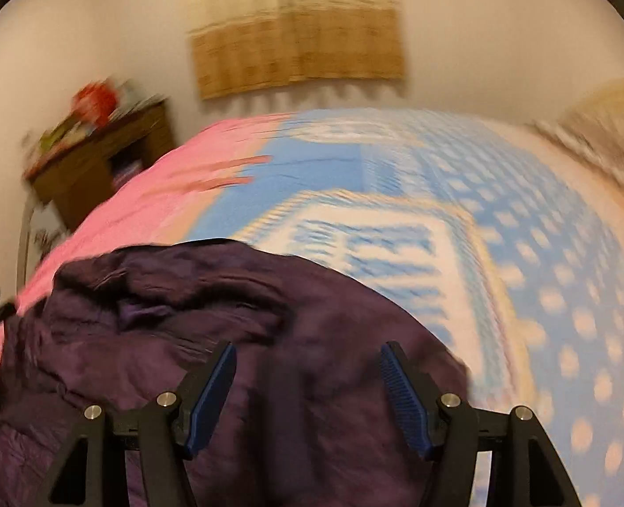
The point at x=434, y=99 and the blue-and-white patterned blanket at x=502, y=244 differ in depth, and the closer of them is the blue-and-white patterned blanket at x=502, y=244.
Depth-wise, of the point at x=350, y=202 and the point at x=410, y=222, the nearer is the point at x=410, y=222.
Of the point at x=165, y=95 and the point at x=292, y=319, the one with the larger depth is the point at x=165, y=95.
